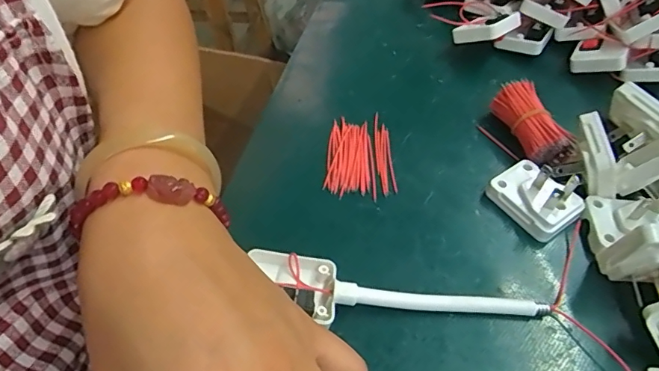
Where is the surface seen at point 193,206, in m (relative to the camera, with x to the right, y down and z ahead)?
(-0.055, 0.008, 0.191)

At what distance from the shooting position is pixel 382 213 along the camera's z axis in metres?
0.286

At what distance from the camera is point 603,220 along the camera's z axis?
0.276 metres

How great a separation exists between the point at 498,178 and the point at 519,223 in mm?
30

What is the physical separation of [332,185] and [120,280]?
0.157 m

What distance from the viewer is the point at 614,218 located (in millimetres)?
273

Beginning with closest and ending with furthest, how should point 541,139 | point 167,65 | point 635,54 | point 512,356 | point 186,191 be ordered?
point 186,191 < point 512,356 < point 167,65 < point 541,139 < point 635,54

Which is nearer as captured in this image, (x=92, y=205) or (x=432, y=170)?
(x=92, y=205)

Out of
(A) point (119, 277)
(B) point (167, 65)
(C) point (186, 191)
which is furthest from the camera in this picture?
(B) point (167, 65)

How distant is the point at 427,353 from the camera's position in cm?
23.3

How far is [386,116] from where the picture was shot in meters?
0.335

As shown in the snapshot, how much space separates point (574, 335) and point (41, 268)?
0.851 ft

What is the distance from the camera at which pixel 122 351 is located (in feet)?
0.490

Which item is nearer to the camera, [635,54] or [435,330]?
[435,330]

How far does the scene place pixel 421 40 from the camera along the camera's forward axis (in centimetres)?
40.1

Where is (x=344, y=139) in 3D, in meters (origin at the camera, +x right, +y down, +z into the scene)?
(0.010, -0.031, 0.320)

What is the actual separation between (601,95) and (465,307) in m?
0.219

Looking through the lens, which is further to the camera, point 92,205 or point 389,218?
point 389,218

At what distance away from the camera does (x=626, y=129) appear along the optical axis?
0.318 meters

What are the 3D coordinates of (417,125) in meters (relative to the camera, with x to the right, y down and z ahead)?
(0.062, -0.042, 0.332)

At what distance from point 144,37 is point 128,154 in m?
0.114

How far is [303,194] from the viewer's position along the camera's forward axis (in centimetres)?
29.1

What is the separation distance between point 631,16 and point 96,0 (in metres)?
0.372
